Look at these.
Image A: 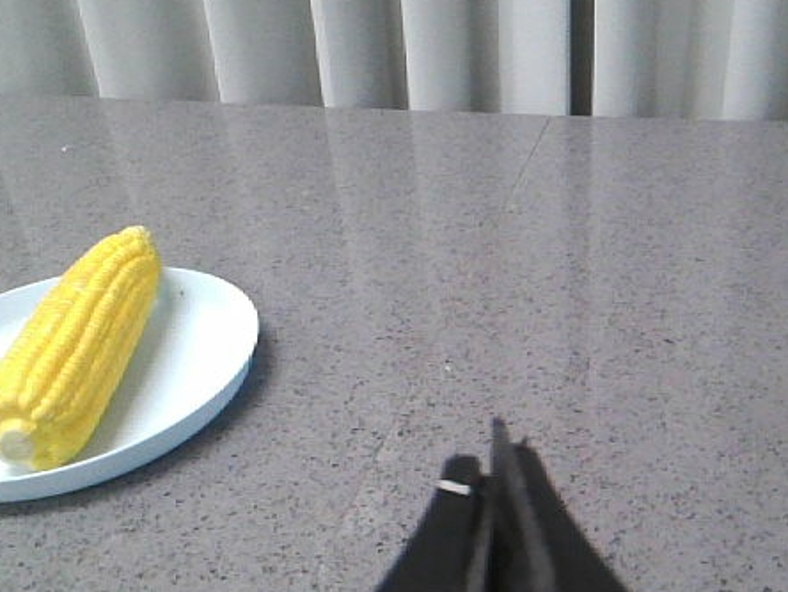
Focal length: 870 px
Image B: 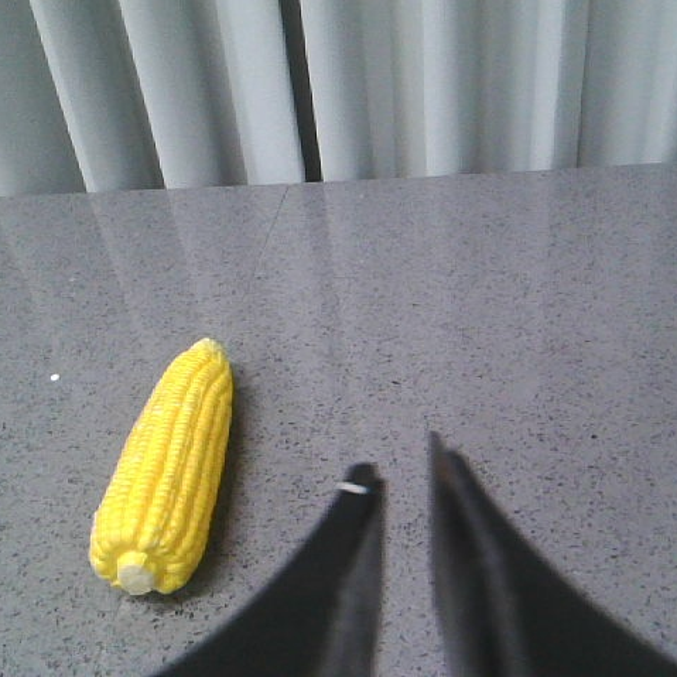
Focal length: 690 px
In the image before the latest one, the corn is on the left.
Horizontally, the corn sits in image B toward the left.
